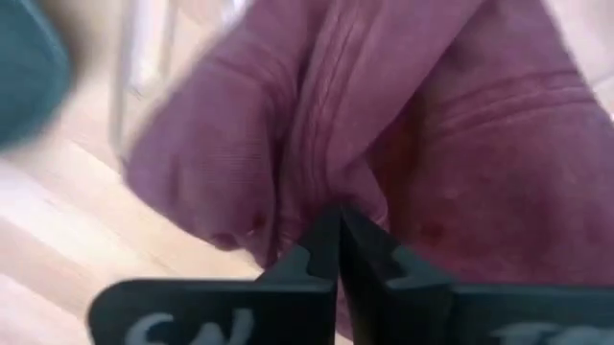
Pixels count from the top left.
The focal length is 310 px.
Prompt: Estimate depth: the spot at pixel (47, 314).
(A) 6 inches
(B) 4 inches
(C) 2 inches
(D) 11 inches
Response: D

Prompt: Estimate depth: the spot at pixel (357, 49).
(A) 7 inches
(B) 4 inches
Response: B

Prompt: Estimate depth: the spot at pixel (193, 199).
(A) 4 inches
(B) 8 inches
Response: A

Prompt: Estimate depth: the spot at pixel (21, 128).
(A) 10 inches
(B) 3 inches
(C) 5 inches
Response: A

